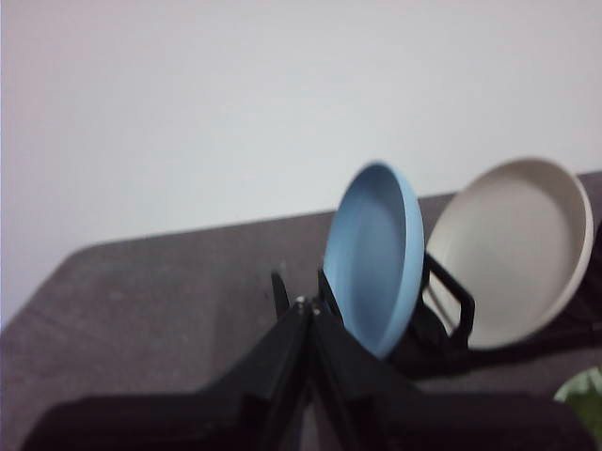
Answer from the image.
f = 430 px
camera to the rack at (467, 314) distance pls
15.1 inches
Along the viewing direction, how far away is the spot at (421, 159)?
31.7 inches
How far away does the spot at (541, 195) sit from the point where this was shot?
16.3 inches
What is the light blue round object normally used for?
It is normally used for serving or eating food.
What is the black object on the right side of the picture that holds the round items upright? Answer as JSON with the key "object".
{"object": "dish rack"}
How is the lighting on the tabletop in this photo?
Dim and dark
